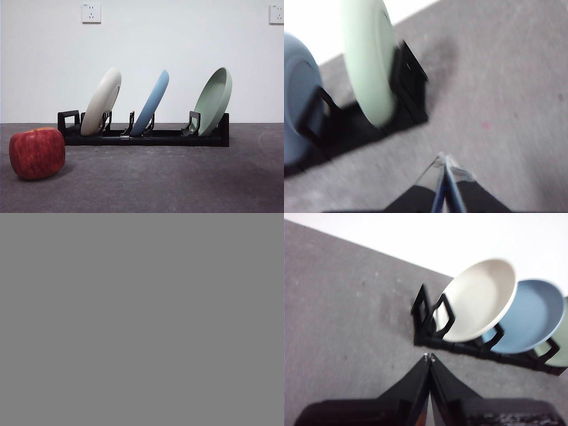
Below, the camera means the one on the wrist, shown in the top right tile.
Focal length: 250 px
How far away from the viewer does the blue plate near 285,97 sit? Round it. 37cm
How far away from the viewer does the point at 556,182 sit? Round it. 22cm
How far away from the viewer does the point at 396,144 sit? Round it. 37cm
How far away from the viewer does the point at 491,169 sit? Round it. 26cm
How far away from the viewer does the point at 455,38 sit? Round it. 52cm
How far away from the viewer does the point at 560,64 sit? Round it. 32cm
